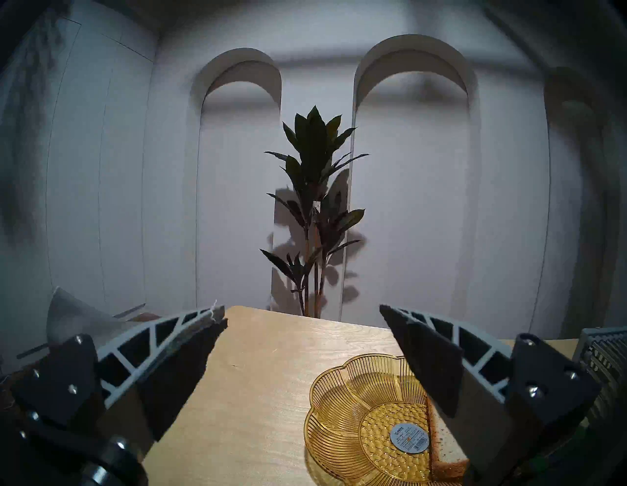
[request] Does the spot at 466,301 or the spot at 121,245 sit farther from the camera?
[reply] The spot at 121,245
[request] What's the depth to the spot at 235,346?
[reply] Approximately 0.37 m
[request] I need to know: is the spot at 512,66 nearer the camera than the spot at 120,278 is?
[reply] Yep
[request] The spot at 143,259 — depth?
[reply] Approximately 1.96 m
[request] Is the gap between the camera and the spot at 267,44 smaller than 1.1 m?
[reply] Nope
